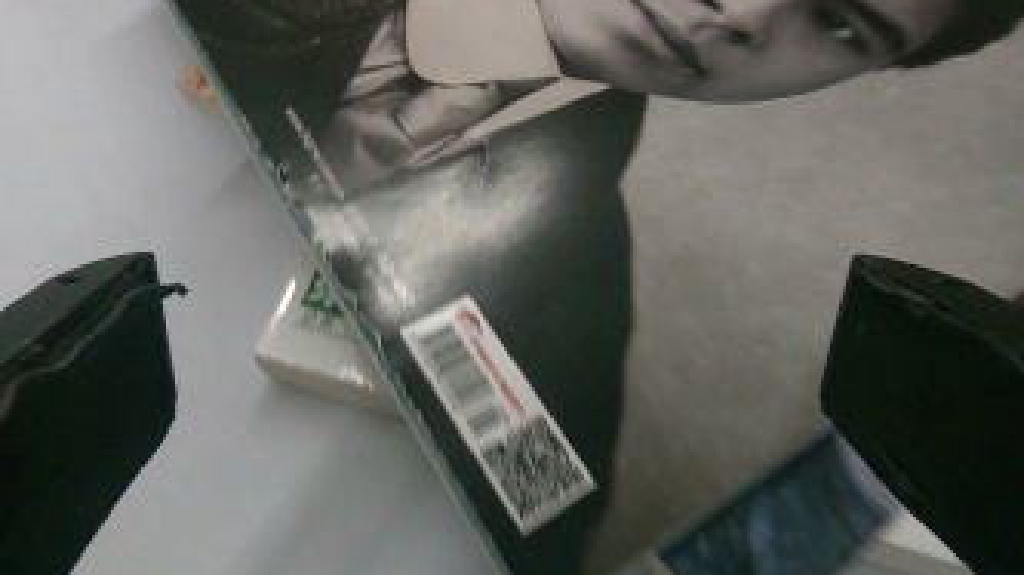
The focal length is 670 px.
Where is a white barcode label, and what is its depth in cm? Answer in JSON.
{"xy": [530, 462], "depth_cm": 10.8}
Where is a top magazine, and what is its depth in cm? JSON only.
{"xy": [588, 226], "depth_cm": 13.0}
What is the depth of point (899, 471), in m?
0.077
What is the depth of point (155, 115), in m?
0.184
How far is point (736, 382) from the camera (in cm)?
11.8
